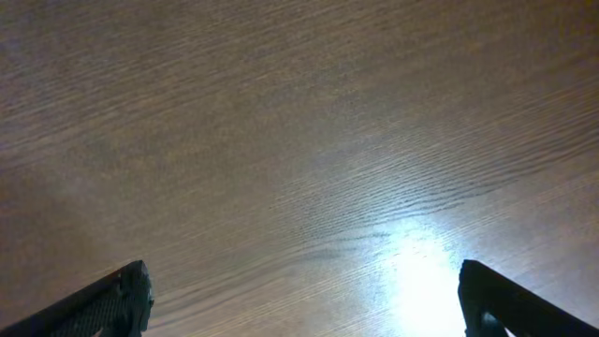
Relative to the camera, point (99, 216) sits at a depth of 24.0 centimeters.
When point (547, 215) and point (17, 100) are compared by distance to the camera, the closer is point (17, 100).
The distance between the lens and point (294, 148) is 25.3 centimeters.
Looking through the camera, point (154, 242) is about 25.0 centimeters away.
From the lens, point (237, 100) is about 23.9 centimeters away.
Measured in 3D, the distance from point (237, 100) to point (123, 226) is 13.7 centimeters.
